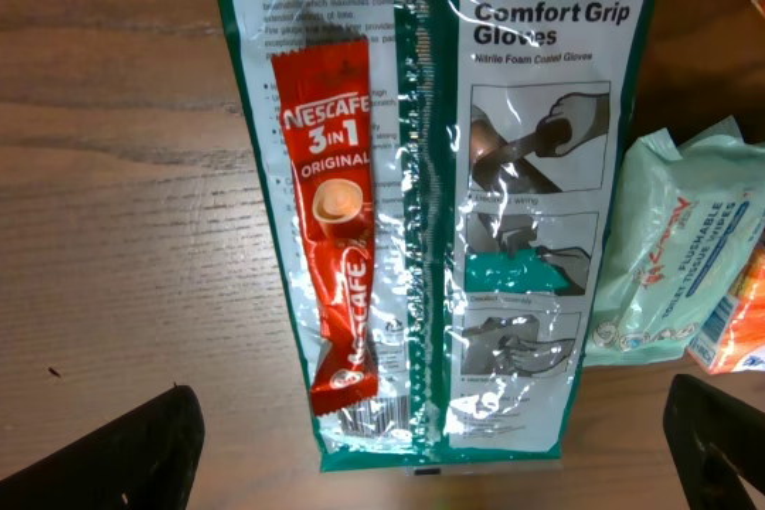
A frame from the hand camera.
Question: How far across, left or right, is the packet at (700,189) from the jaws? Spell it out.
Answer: Ten centimetres right

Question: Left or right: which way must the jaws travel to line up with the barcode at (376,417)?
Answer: Left

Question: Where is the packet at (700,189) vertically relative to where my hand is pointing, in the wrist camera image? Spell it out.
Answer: Two centimetres up

